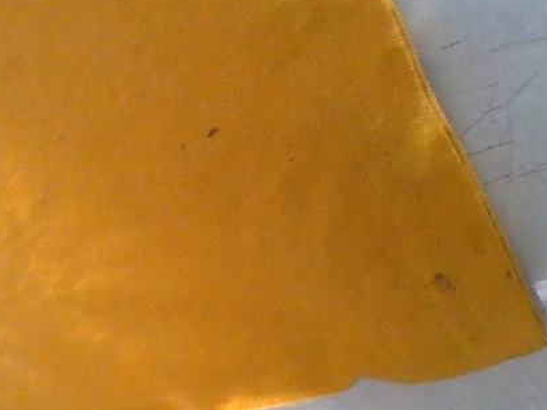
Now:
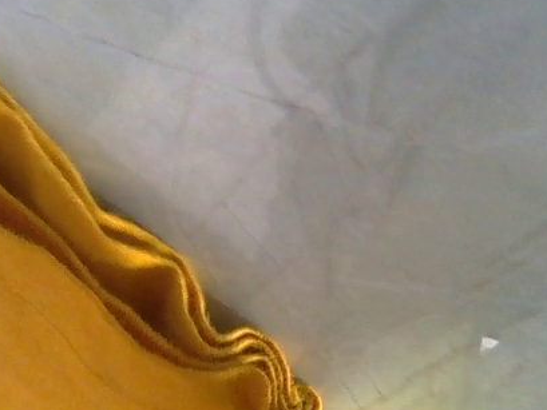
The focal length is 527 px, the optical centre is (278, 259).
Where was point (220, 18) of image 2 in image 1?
out of view
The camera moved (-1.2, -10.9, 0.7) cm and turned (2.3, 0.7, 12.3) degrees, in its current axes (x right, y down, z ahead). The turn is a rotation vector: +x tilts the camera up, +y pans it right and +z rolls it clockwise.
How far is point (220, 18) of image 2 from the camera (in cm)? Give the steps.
Match in image 1: out of view, so can't triangulate
Estimated depth ~ 6.6 cm
